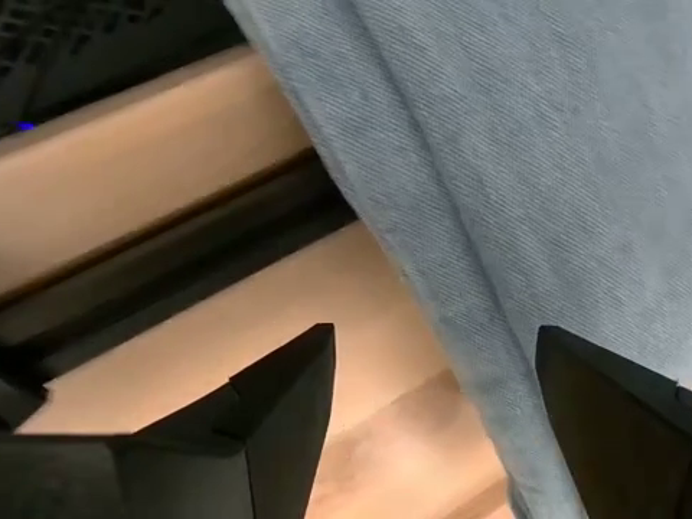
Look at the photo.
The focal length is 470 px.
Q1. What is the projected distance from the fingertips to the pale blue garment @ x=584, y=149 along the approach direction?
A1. 0.6 inches

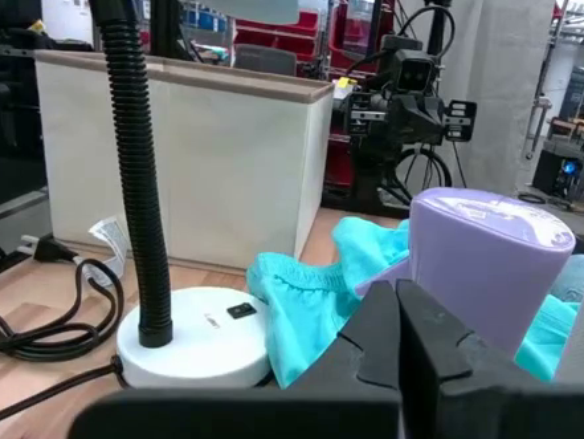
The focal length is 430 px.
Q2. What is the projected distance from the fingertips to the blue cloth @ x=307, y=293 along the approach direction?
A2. 11.4 inches

